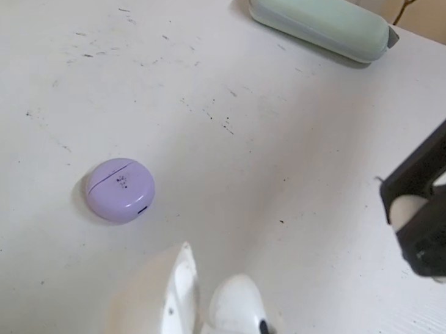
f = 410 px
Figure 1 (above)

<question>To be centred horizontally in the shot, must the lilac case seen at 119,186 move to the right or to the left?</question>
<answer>right</answer>
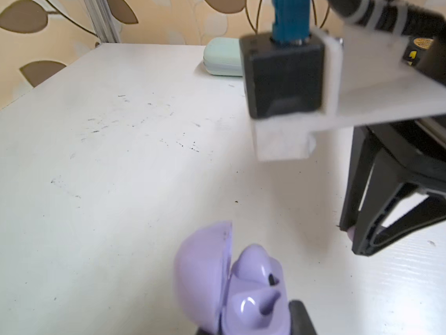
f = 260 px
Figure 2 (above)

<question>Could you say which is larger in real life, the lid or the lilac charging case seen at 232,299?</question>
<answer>the lilac charging case</answer>
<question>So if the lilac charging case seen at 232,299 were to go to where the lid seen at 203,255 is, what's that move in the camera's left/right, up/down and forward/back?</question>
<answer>left by 0.4 inches / up by 0.4 inches / forward by 0.3 inches</answer>
